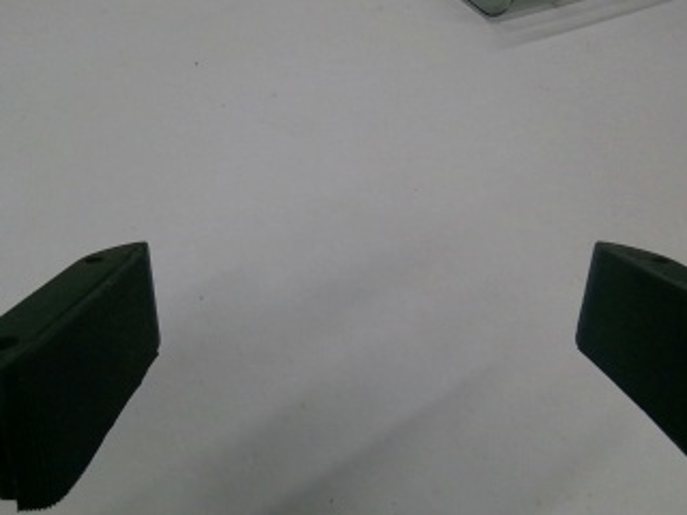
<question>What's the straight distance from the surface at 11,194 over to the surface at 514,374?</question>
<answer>approximately 0.18 m</answer>
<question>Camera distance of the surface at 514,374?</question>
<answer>approximately 0.15 m</answer>
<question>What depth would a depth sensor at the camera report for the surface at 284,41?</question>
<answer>approximately 0.24 m</answer>
